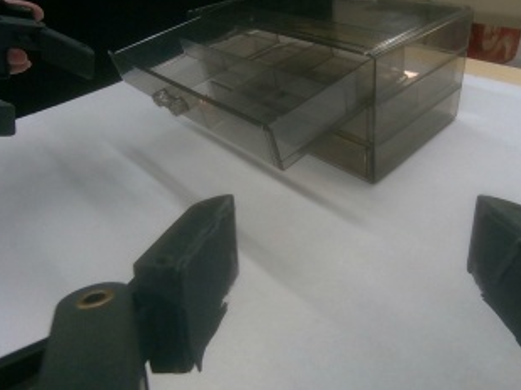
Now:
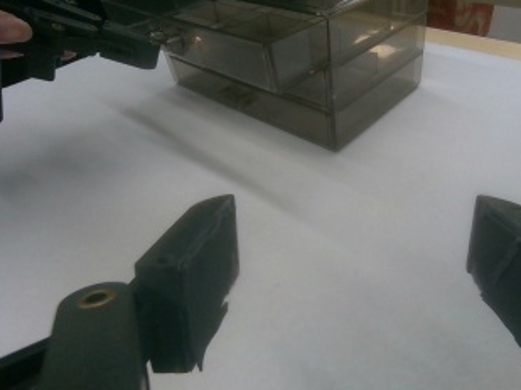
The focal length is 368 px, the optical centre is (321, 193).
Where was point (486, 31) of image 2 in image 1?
[513, 56]
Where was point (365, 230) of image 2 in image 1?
[404, 267]
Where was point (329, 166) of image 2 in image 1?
[366, 198]
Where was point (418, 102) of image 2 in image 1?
[455, 134]
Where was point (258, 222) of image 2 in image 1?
[297, 252]
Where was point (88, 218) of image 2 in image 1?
[130, 240]
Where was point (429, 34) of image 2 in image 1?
[466, 67]
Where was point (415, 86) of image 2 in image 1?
[452, 119]
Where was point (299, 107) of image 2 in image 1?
[338, 138]
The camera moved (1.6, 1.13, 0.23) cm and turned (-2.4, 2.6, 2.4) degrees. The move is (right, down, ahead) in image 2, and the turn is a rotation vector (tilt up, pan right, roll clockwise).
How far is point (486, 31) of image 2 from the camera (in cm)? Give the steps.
Match in image 1: (513, 56)
Lens distortion: small
Without the rotation = (513, 56) rotated by (2.4, -2.6, -2.4) degrees = (489, 34)
Disparity in x = 489 − 486 = 3 px, too small to triangulate
Estimated depth ≈ 201.7 cm
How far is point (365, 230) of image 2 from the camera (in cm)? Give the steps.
Match in image 1: (404, 267)
Lens distortion: small
Without the rotation = (404, 267) rotated by (2.4, -2.6, -2.4) degrees = (389, 247)
Disparity in x = 389 − 365 = 24 px
Pixels from centre = 389 − 321 = 68 px
Depth = (focal length × move right − pixels from centre × move ahead) / disparity = (368 × 1.6 − 68 × 0.23) / 24 = (588.8 − 15.64) / 24 = 573.16 / 24 = 23.9 cm
